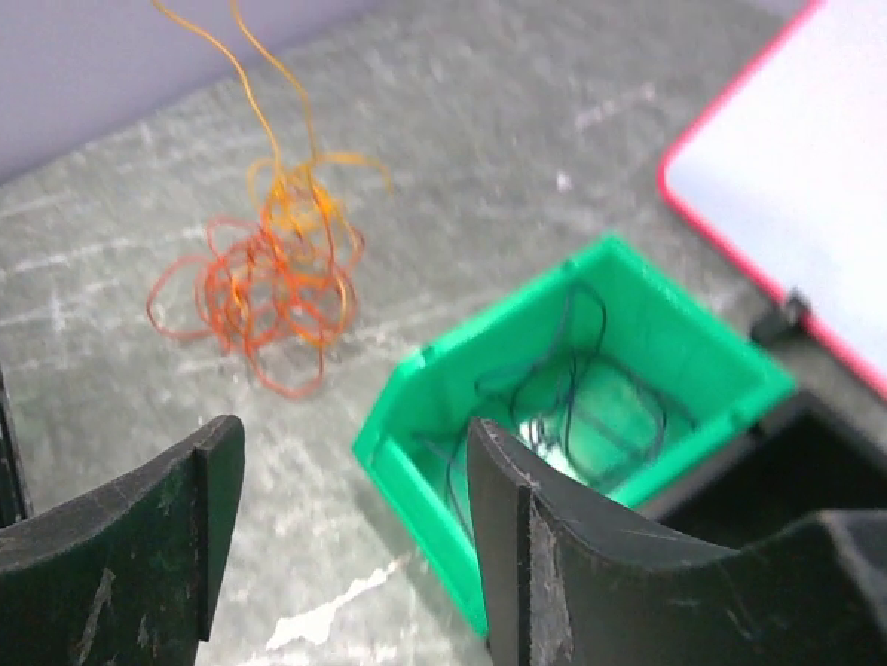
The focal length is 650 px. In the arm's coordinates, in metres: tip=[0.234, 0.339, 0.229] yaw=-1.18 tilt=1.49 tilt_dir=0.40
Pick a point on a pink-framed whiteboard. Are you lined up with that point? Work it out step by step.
Pink-framed whiteboard: at (828, 171)
Spot straight below the gripper: (433, 637)
Offset right in the image: about 0.246 m
Offset up in the image: about 0.227 m
Image right, in the arm's axes = (cos(yaw), sin(yaw)) = (cos(-1.18), sin(-1.18)) = (0.381, -0.925)
Image up, in the arm's axes = (-sin(yaw), cos(yaw)) = (0.925, 0.381)
Move = offset right * image right + offset up * image up = 0.246 * (0.381, -0.925) + 0.227 * (0.925, 0.381) = (0.304, -0.141) m
Target = tip + move = (0.234, 0.339) + (0.304, -0.141) = (0.538, 0.198) m
Length of the move = sqrt(0.304^2 + (-0.141)^2) = 0.335 m
Lined up (within 0.02 m)? 0.335 >= 0.02, so no
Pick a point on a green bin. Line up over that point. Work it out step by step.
Green bin: at (600, 341)
Spot straight below the gripper: (433, 637)
Offset right in the image: about 0.111 m
Offset up in the image: about 0.159 m
Image right, in the arm's axes = (cos(yaw), sin(yaw)) = (cos(-1.18), sin(-1.18)) = (0.381, -0.925)
Image up, in the arm's axes = (-sin(yaw), cos(yaw)) = (0.925, 0.381)
Move = offset right * image right + offset up * image up = 0.111 * (0.381, -0.925) + 0.159 * (0.925, 0.381) = (0.189, -0.042) m
Target = tip + move = (0.234, 0.339) + (0.189, -0.042) = (0.423, 0.297) m
Length of the move = sqrt(0.189^2 + (-0.042)^2) = 0.194 m
Lined up before the move (within 0.02 m)? 0.194 >= 0.02, so no
